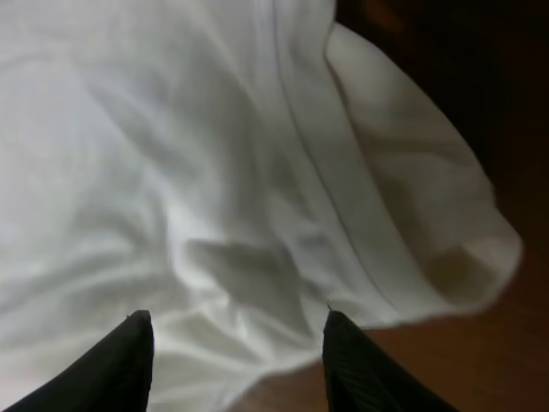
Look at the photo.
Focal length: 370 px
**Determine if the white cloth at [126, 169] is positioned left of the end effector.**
yes

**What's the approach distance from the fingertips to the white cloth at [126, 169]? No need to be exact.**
That'd be 7 cm.

